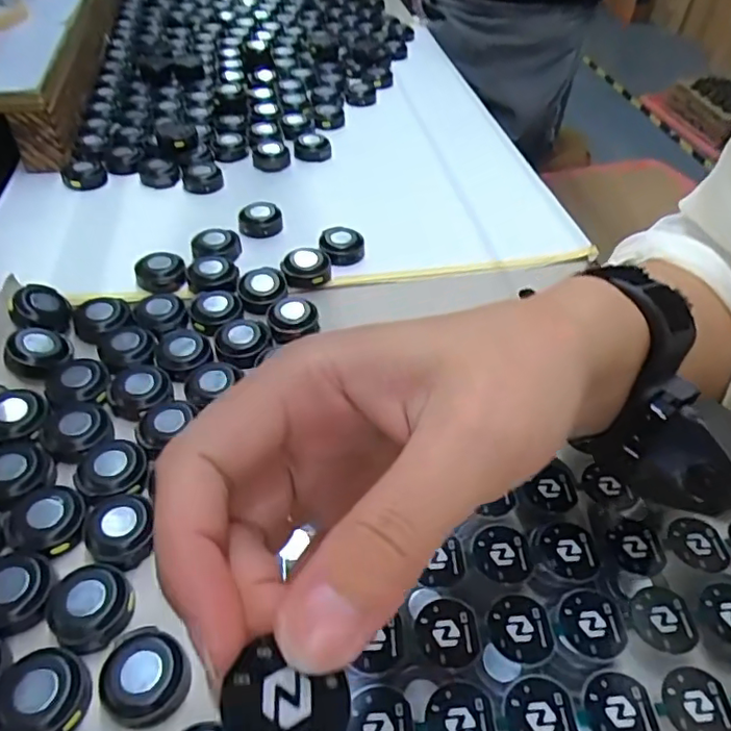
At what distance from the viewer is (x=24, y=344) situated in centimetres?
30.0

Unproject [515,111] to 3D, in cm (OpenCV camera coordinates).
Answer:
(25.1, -42.3, 99.4)

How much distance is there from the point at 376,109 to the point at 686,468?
465 millimetres

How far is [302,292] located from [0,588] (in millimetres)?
215

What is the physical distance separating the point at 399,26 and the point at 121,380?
56.8 cm

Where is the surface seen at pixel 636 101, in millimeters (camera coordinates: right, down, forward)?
(1103, -1074, 2425)

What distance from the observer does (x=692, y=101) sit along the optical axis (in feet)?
6.83

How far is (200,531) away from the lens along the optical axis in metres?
0.12

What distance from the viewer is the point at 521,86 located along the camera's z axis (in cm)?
97.0

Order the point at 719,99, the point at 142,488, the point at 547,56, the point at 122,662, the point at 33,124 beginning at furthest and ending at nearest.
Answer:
the point at 719,99 → the point at 547,56 → the point at 33,124 → the point at 142,488 → the point at 122,662

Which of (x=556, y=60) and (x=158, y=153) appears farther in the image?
(x=556, y=60)

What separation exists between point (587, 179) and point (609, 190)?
0.05 m

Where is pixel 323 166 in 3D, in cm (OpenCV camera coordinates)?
(-3.4, -16.0, 47.9)

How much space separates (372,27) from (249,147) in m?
0.29

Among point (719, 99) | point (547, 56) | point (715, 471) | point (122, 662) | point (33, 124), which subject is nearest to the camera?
point (715, 471)

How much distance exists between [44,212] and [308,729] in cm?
42.8

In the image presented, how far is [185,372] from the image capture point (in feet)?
1.02

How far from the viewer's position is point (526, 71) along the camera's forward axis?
95.8 centimetres

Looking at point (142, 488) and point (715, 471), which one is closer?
point (715, 471)

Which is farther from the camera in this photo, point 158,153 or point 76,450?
point 158,153

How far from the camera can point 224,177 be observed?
17.42 inches

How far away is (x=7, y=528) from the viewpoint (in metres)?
0.24

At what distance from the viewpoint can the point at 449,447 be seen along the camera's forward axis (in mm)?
128
